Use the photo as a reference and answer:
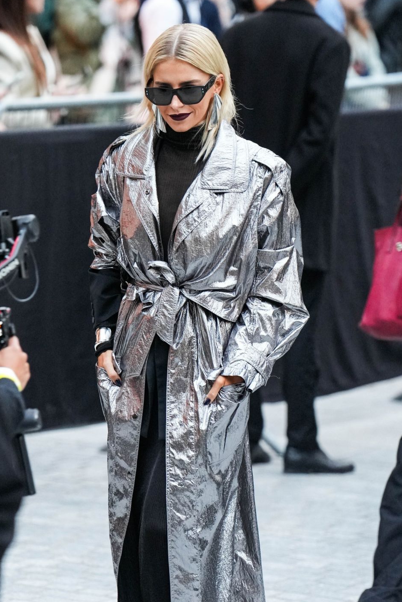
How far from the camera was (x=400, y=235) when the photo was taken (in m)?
11.5

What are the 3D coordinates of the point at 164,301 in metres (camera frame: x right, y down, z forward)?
(-0.10, 0.00, 7.16)

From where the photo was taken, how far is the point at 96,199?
764 centimetres

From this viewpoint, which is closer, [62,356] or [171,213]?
[171,213]

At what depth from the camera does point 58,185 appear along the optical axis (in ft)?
46.6

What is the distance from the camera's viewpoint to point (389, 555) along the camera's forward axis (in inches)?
346

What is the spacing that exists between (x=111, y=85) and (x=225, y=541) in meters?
10.8

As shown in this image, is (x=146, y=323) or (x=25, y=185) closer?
(x=146, y=323)

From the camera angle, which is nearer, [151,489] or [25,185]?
[151,489]

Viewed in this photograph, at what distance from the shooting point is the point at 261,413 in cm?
1374

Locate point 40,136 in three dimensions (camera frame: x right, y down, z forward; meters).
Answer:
(-0.88, -0.90, 14.02)

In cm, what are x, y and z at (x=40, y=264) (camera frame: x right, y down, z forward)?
(-88, -20, 1411)

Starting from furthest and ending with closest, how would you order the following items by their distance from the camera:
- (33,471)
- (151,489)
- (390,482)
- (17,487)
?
(33,471) > (390,482) > (151,489) > (17,487)

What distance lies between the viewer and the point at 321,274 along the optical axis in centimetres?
1355

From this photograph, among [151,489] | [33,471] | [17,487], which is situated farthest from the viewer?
[33,471]

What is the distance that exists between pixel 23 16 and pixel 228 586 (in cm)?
864

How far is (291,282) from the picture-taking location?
732cm

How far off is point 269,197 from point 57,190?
7.07 metres

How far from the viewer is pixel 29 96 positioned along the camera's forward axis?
15.5 m

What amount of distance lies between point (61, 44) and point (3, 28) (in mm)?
3133

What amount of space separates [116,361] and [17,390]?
8.70ft

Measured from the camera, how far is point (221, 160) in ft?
23.6

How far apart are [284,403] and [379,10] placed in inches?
252
